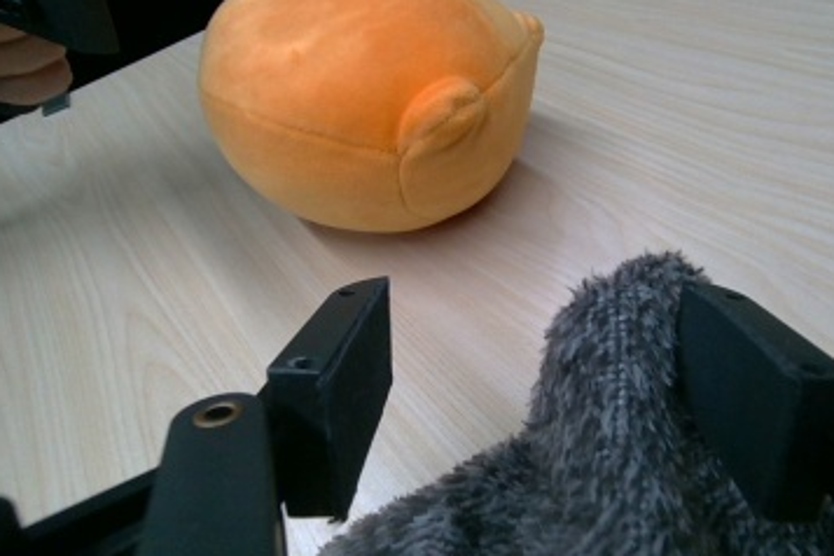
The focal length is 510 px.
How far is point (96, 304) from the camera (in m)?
0.25
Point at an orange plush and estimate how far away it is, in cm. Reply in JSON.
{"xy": [365, 89], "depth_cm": 16.9}
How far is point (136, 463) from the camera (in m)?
0.18
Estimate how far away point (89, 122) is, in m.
0.41
